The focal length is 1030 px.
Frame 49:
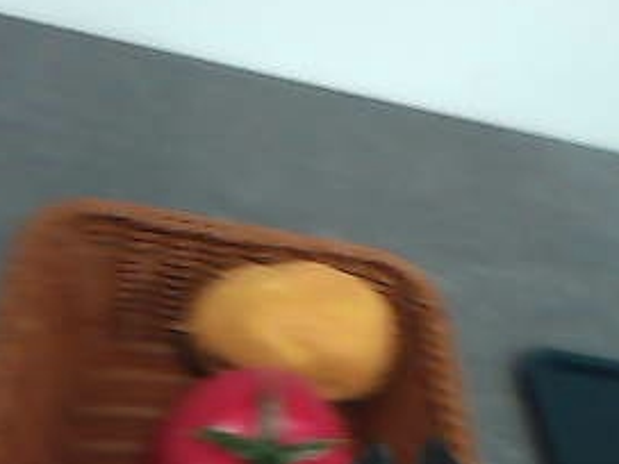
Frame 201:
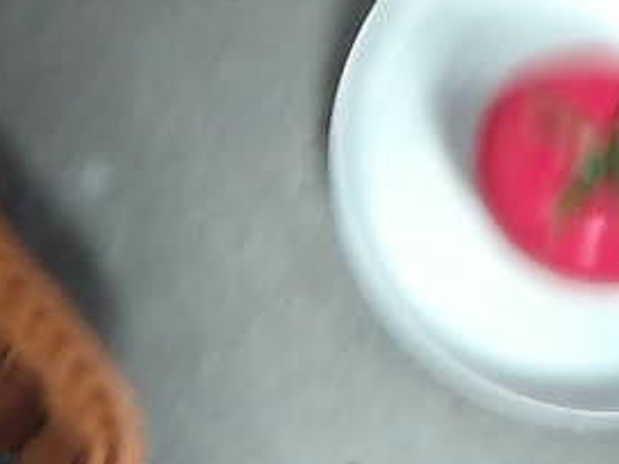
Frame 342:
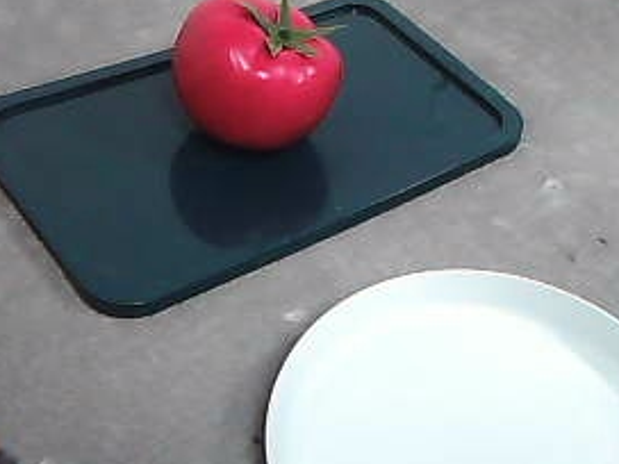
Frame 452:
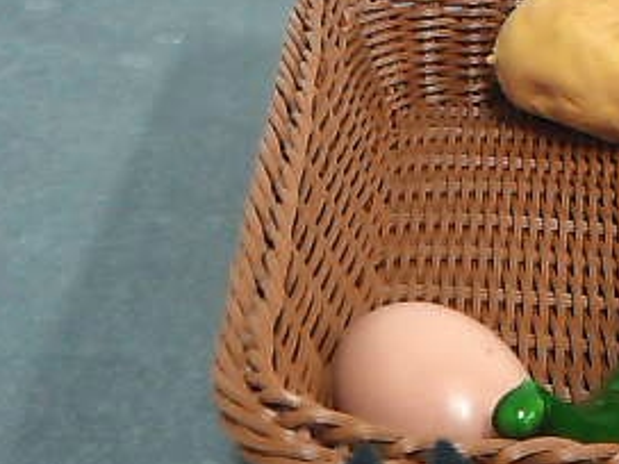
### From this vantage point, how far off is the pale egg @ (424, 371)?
241 millimeters

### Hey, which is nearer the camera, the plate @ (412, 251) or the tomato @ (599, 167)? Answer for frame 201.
the tomato

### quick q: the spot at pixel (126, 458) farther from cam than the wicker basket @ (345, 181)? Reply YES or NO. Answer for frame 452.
NO

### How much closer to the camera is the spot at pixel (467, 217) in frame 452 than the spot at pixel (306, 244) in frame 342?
143 millimeters

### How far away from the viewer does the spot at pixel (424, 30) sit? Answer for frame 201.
362 millimeters

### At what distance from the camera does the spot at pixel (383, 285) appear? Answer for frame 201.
361 millimeters

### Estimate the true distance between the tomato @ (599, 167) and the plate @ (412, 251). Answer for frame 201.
80 millimeters

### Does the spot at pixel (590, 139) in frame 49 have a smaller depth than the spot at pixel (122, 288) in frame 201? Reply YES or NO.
NO

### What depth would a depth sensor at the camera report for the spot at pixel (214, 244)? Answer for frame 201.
369 millimeters

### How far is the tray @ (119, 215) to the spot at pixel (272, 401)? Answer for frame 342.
138 millimeters

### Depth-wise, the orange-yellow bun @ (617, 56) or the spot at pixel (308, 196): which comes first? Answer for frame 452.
the spot at pixel (308, 196)

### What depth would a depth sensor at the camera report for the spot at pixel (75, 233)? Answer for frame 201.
368 millimeters

